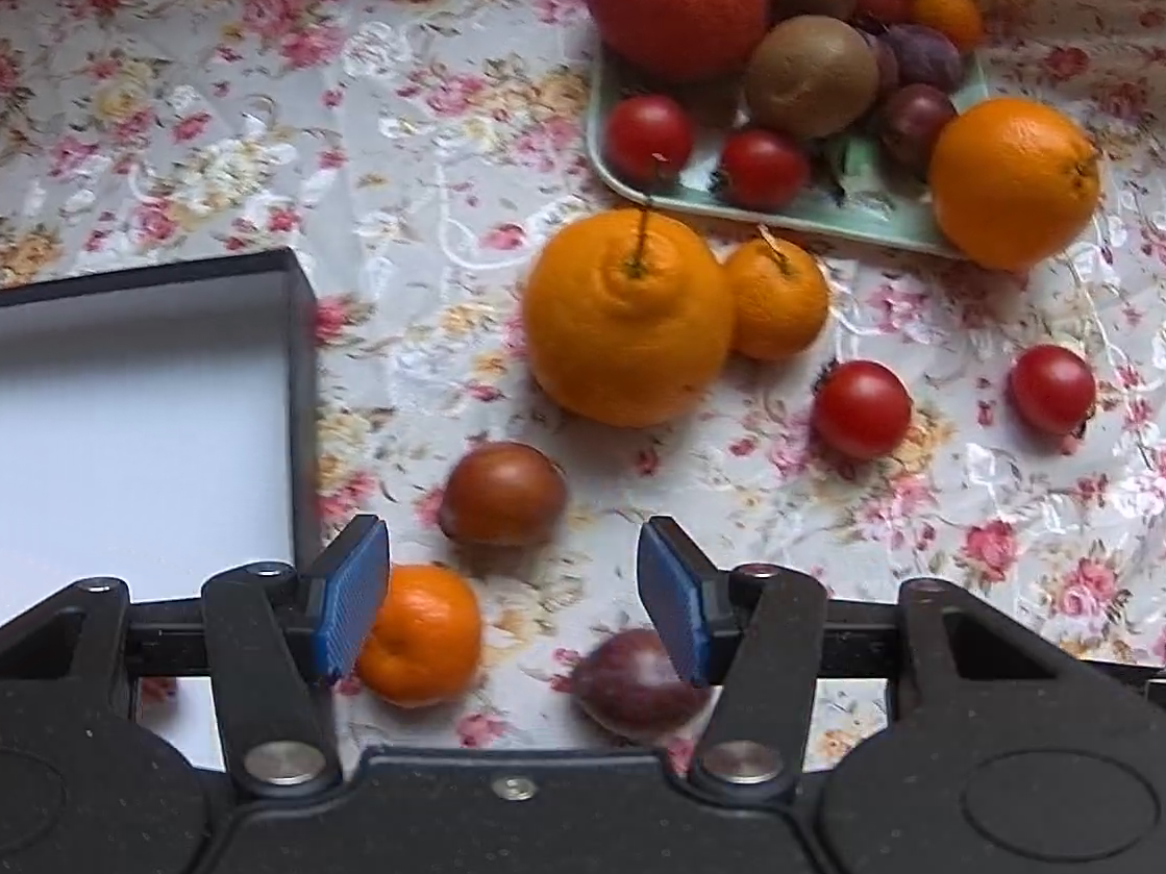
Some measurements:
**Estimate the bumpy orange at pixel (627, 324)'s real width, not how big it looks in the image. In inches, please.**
2.5 inches

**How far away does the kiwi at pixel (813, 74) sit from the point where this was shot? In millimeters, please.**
250 millimeters

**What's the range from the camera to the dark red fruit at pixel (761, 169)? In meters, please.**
0.274 meters

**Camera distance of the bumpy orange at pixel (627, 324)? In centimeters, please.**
21.4 centimeters

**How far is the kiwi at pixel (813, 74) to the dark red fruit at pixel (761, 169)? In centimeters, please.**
4.1 centimeters

